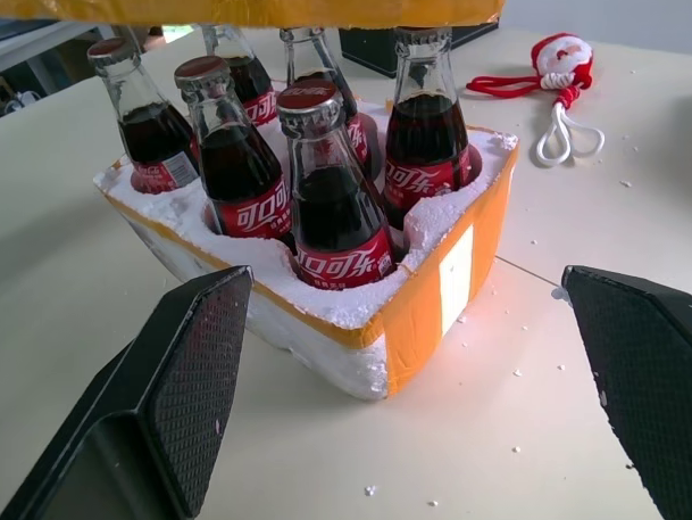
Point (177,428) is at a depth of 6.4 cm.
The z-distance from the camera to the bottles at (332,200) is 19.9 cm.
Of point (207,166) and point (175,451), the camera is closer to point (175,451).
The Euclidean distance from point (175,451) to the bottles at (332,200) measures 14.8 cm.
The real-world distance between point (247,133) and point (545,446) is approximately 23.8 cm.
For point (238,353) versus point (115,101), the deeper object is point (115,101).
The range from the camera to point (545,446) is 24.8 cm.
